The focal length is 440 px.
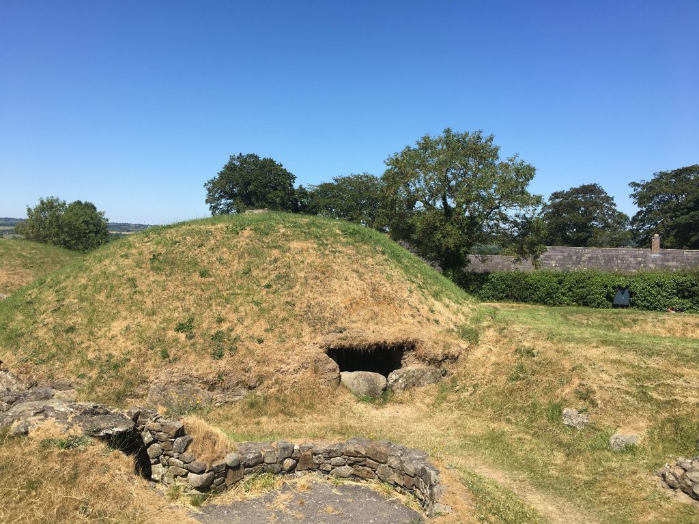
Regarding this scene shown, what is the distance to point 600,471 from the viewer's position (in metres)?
11.9

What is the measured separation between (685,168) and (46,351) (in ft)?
257

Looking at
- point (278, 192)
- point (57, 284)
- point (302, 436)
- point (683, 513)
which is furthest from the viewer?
point (278, 192)

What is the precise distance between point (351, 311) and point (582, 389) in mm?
9341

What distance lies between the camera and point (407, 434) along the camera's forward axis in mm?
14867

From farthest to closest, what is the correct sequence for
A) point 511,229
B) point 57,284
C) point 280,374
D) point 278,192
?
point 278,192, point 511,229, point 57,284, point 280,374

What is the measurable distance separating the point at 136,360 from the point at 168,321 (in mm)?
2027

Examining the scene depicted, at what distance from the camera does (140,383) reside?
16.0 m

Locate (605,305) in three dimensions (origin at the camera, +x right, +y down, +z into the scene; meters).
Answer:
(16.99, 2.88, 29.03)

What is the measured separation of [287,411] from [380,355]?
5.48 m

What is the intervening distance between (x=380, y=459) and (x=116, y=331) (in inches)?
470

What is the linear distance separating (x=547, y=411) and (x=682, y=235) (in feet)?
184

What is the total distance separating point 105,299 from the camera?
61.9ft

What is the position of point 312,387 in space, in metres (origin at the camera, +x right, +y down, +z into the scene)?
(-1.42, 4.88, 16.94)

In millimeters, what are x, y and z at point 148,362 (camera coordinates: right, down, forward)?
(-7572, 3792, 16453)

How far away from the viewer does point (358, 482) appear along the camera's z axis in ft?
38.6

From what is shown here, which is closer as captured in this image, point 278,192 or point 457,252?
point 457,252

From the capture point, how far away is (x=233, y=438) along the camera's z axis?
14.0 meters

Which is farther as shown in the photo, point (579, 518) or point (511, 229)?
point (511, 229)

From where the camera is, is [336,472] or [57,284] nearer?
[336,472]

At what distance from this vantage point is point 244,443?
1221 cm

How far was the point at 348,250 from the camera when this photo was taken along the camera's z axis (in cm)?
2297

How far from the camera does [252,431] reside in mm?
14836
